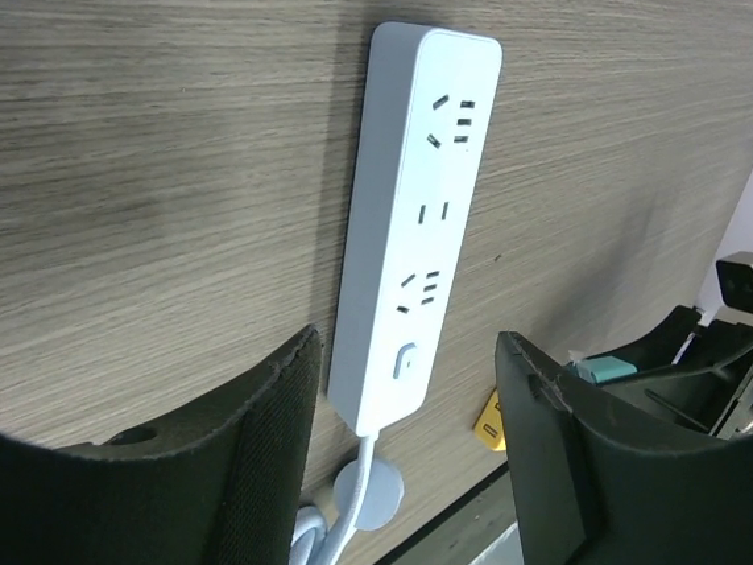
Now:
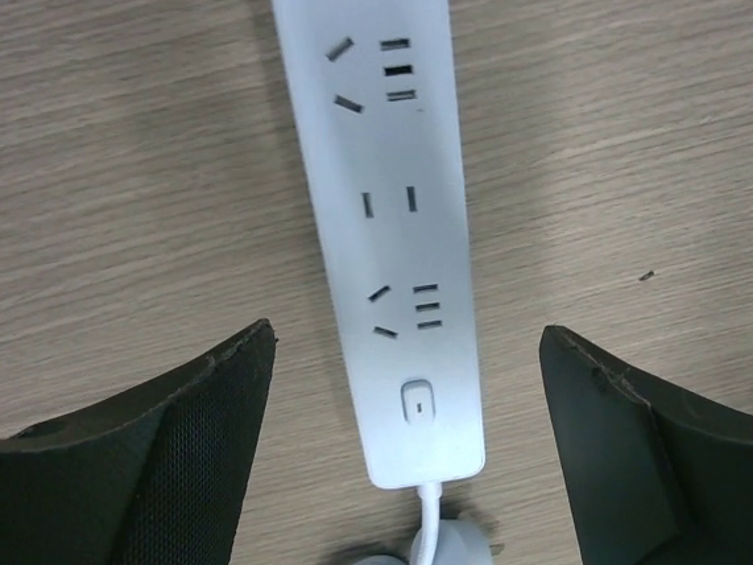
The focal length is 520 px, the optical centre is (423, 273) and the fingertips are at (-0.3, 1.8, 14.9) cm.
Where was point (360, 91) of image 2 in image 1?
[442, 133]
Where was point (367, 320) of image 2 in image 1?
[395, 300]
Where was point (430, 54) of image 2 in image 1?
[481, 114]
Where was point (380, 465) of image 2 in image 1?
[364, 412]
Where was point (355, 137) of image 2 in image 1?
[431, 164]
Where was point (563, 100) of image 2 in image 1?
[489, 142]
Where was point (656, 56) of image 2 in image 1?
[531, 121]
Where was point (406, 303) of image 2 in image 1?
[420, 285]
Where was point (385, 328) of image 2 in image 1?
[404, 306]
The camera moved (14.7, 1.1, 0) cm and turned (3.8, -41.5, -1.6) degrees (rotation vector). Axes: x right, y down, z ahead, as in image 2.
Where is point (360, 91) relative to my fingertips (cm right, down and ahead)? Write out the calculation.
In image 1: (442, 133)
Lens distortion: small
Corrected for the turn = (442, 133) rotated by (-3.8, 41.5, 1.6) degrees = (918, 133)
Parallax in x = 918 - 360 = 558 px
Pixels from centre = 918 - 423 = 495 px
Depth = (focal length * move right - pixels from centre * move ahead) / parallax = (520 * 14.7 - 495 * 0) / 558 = (7644 - 0) / 558 = 7644 / 558 = 13.7 cm
Right of the camera = (x - centre x) * depth / focal length = (360 - 423) * 13.7 / 520 = -1.7 cm
Down from the camera = (y - centre y) * depth / focal length = (91 - 273) * 13.7 / 520 = -4.8 cm
Offset = (right, down, depth) - fingertips = (-1.7, -4.8, 13.7) - (-0.3, 1.8, 14.9) = (-1.4, -6.6, -1.2) cm
Is that point where the fingertips would close? no
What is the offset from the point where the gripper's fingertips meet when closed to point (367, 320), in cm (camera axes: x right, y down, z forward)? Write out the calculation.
In image 1: (395, 300)
Lens distortion: small
Corrected for the turn = (395, 300) rotated by (-3.8, 41.5, 1.6) degrees = (835, 354)
Parallax in x = 835 - 367 = 468 px
Pixels from centre = 835 - 423 = 412 px
Depth = (focal length * move right - pixels from centre * move ahead) / parallax = (520 * 14.7 - 412 * 0) / 468 = (7644 - 0) / 468 = 7644 / 468 = 16.3 cm
Right of the camera = (x - centre x) * depth / focal length = (367 - 423) * 16.3 / 520 = -1.8 cm
Down from the camera = (y - centre y) * depth / focal length = (320 - 273) * 16.3 / 520 = 1.5 cm
Offset = (right, down, depth) - fingertips = (-1.8, 1.5, 16.3) - (-0.3, 1.8, 14.9) = (-1.5, -0.3, 1.4) cm
Is that point where the fingertips would close? maybe
